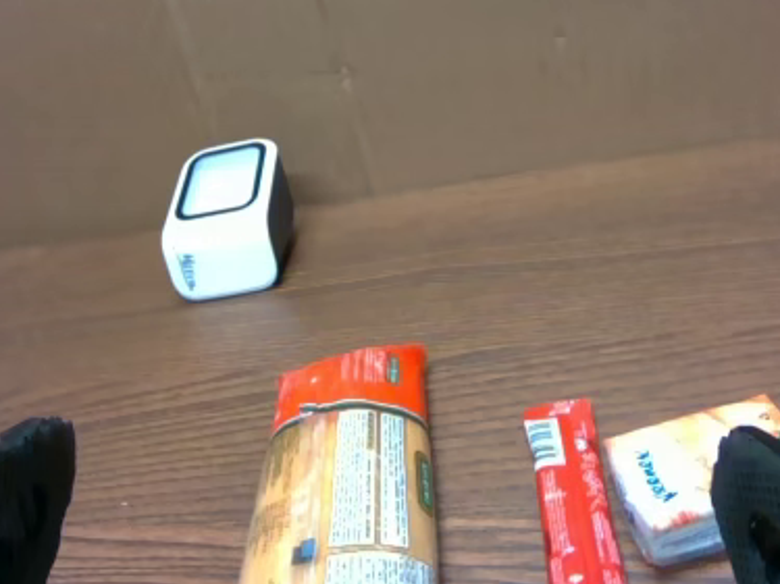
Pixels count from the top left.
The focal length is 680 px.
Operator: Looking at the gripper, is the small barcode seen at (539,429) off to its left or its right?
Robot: For the small barcode seen at (539,429), it's right.
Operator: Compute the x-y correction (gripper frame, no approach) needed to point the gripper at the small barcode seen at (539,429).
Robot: You'd move 7.0 cm to the right and 16.2 cm down.
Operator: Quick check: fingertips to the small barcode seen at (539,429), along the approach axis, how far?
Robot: Something like 18.2 cm.
